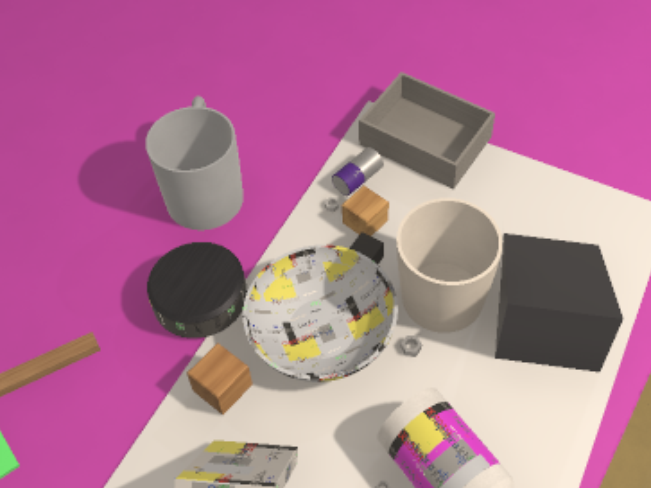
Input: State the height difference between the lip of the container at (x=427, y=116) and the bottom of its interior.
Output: Roughly 1.3 in
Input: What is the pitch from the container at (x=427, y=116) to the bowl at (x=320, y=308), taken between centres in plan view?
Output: Roughly 9.8 in
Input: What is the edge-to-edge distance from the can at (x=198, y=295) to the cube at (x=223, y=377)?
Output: Roughly 1.0 in
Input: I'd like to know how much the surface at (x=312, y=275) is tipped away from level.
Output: Roughly 38 degrees
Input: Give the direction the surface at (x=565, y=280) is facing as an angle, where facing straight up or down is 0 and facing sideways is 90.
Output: Roughly 34 degrees
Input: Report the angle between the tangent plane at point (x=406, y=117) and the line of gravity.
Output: Roughly 90 degrees
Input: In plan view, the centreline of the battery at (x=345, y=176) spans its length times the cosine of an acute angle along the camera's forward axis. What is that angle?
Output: Roughly 48 degrees
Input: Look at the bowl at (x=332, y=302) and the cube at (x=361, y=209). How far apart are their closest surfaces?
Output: Roughly 1.5 in
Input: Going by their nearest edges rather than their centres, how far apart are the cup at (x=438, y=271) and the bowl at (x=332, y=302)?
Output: Roughly 0.3 in
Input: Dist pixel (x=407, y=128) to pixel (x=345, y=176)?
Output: Roughly 4.3 in
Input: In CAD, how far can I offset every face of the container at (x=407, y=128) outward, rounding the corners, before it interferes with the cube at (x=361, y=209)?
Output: Roughly 2.5 in
